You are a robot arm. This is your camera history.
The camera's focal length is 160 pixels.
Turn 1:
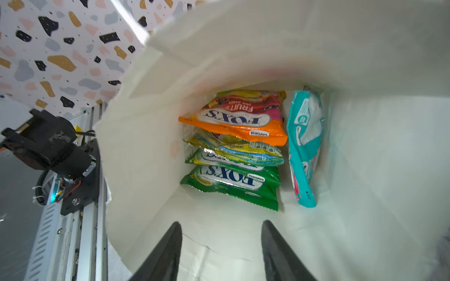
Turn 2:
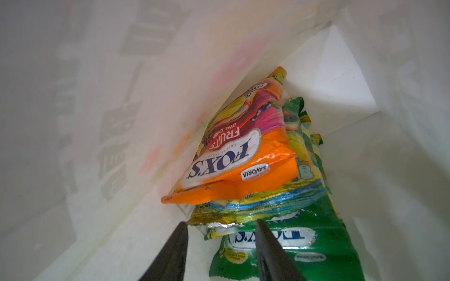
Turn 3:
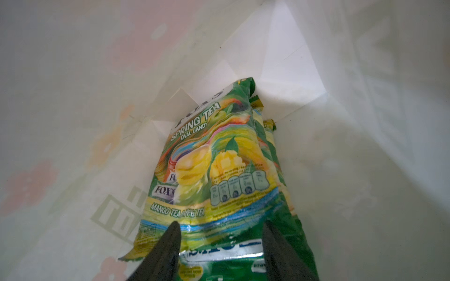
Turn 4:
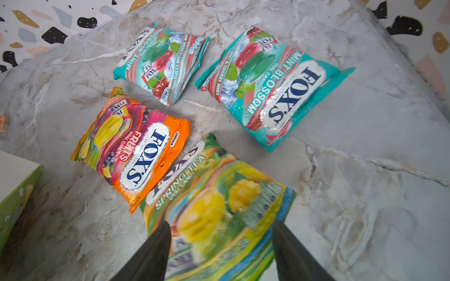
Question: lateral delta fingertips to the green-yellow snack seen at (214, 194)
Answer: Roughly 6mm to the left.

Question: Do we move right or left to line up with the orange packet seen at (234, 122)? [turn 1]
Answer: That's right.

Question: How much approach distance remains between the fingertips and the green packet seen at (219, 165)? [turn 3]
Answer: Around 46mm to go.

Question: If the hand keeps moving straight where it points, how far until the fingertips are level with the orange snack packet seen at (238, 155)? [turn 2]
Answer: I'd say 59mm.

